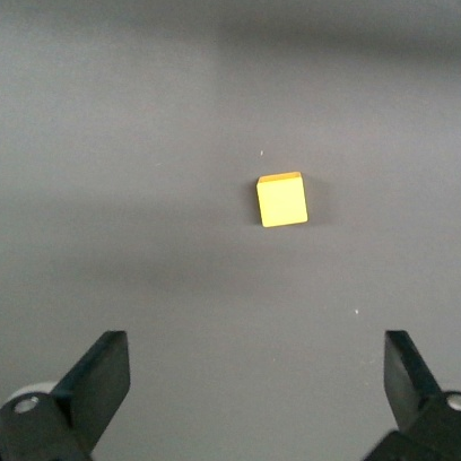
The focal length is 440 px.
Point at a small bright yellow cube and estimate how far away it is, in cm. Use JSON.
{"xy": [281, 200], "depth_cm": 49.0}
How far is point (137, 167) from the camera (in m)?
0.53
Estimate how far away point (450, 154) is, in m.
0.53
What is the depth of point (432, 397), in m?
0.11
